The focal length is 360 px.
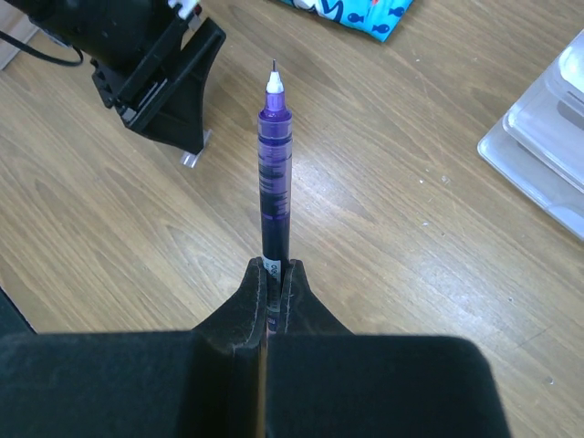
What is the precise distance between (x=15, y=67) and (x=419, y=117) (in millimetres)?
468

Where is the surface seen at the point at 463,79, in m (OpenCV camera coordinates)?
(0.151, -0.127, 0.319)

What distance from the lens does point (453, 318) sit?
11.75 inches

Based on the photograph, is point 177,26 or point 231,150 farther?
point 231,150

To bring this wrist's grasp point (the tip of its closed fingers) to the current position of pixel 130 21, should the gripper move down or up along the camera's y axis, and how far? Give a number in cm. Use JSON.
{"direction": "up", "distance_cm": 15.1}

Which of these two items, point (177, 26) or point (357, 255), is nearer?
point (177, 26)

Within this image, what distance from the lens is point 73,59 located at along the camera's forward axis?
1.343ft

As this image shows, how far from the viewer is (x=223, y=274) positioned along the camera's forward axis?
343mm

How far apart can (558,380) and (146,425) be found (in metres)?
0.35

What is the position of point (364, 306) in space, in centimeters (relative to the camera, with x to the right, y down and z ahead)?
(6.1, 7.5, 31.4)

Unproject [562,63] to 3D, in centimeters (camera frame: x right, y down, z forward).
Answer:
(13.2, -7.8, 17.5)

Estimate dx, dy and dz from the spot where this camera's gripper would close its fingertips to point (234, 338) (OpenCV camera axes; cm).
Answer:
(-0.6, 0.4, -7.6)

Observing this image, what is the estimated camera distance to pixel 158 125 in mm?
293

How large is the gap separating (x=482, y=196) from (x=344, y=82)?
0.16m

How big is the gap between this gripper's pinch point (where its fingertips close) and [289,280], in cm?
3.2

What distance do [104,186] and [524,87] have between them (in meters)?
0.42

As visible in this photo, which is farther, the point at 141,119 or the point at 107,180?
the point at 107,180

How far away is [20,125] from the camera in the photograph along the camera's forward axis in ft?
1.36

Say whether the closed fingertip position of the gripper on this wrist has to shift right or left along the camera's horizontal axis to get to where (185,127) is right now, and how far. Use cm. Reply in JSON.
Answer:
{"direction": "left", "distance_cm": 8.8}

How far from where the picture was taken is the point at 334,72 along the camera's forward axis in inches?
13.53

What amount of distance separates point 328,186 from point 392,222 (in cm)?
6.7

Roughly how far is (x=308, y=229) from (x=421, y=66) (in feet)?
0.60

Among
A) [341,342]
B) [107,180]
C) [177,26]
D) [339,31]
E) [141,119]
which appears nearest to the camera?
[341,342]

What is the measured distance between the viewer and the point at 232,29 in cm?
37.1

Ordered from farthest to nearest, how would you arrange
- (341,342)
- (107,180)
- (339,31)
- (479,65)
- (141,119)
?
(107,180)
(339,31)
(479,65)
(141,119)
(341,342)

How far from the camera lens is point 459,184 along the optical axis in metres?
0.31

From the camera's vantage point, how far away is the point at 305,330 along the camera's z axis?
0.260 feet
